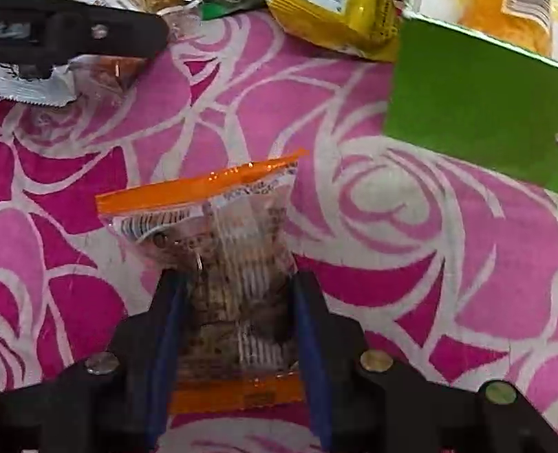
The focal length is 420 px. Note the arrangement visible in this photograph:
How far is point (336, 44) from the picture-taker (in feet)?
0.582

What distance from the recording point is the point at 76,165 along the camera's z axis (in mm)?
172

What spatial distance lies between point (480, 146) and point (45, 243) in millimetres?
181

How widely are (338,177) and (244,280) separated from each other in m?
0.069

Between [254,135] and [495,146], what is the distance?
0.100 meters

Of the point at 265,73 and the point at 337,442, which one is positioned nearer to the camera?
the point at 337,442

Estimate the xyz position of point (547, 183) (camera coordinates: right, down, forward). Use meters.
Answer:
(0.114, -0.015, 0.153)

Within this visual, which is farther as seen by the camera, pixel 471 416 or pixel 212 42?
pixel 212 42

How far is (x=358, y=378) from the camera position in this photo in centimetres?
8.0

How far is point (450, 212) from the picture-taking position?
6.14 inches

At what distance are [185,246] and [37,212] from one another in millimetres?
93

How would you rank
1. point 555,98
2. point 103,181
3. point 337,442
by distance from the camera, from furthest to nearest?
point 103,181
point 555,98
point 337,442

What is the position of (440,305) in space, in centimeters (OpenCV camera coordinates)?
(5.7, 2.9, 14.0)

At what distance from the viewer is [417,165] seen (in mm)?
166

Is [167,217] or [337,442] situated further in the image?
[167,217]

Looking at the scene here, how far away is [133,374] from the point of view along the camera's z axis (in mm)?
78

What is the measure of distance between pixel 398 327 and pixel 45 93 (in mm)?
185

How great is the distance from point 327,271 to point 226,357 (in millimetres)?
49

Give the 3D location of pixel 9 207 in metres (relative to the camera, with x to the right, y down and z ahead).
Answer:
(-0.121, -0.006, 0.163)

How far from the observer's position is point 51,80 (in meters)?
0.178

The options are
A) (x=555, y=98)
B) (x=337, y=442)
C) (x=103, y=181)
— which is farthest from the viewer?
(x=103, y=181)

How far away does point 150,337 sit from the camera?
89 millimetres

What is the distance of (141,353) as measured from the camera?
8.4 cm
